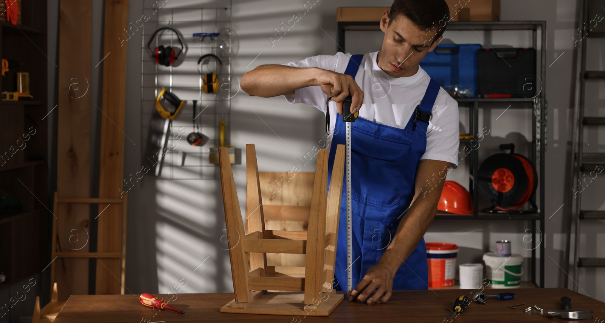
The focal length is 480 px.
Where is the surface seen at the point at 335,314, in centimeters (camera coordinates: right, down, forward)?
(9, 40, 126)

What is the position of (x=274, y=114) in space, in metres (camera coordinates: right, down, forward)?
(-0.21, -0.35, 3.55)

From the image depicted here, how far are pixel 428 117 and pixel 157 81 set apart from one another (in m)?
2.37

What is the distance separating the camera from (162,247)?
3.61 m

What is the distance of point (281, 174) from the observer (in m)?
3.46

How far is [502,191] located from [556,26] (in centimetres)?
133

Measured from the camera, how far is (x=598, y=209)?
3.54 meters

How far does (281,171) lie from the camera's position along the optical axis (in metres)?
3.51

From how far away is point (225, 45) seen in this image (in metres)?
3.51

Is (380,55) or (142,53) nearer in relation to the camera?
(380,55)

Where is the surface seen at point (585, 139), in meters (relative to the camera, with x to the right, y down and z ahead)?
(2.09, -0.16, 3.52)

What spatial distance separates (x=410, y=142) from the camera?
177 cm

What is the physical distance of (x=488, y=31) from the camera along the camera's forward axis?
3484mm

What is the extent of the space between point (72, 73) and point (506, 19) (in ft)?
10.4

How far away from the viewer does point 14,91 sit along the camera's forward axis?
10.7 feet

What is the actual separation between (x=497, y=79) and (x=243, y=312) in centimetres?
270

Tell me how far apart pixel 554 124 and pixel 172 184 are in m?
2.89

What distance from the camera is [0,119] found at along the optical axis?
2889mm

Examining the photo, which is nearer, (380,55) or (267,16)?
(380,55)

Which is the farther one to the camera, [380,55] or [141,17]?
[141,17]

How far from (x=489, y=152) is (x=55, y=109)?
3.21 m
